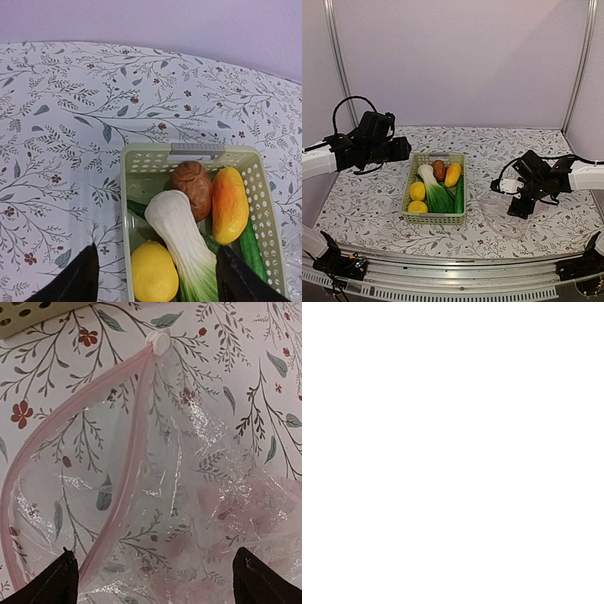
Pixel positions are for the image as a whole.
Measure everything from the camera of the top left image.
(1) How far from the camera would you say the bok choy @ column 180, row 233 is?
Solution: 0.228 m
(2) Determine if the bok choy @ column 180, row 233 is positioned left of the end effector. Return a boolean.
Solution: false
